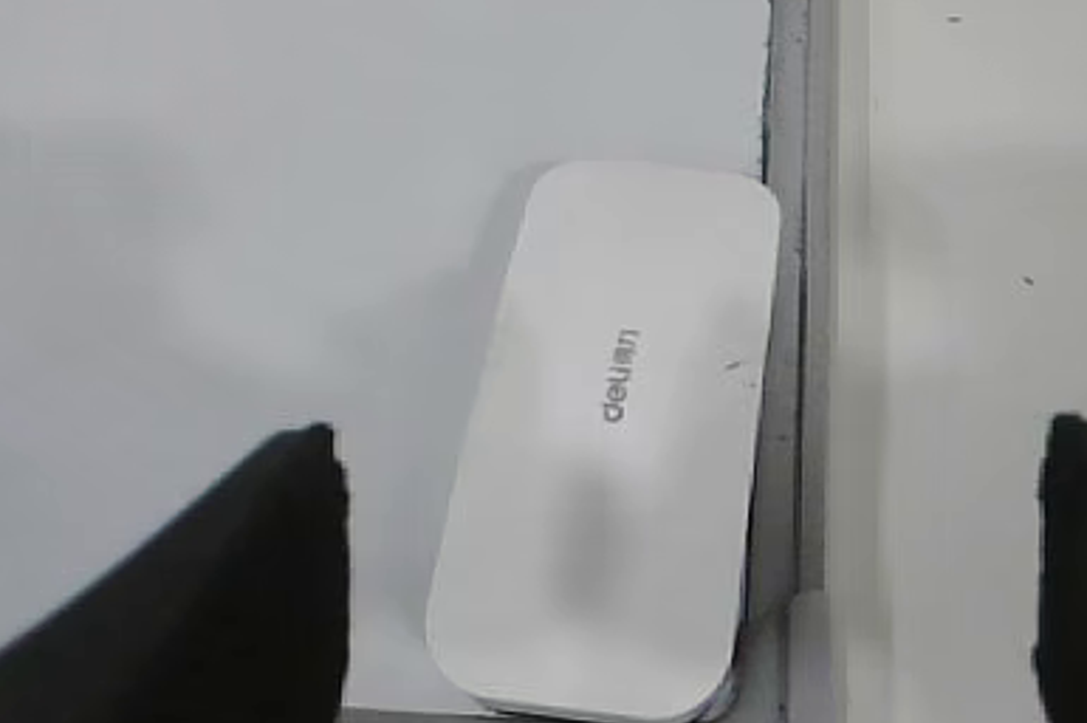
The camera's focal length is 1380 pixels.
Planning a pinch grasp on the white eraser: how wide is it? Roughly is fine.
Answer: 64mm
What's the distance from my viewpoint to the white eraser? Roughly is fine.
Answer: 307mm
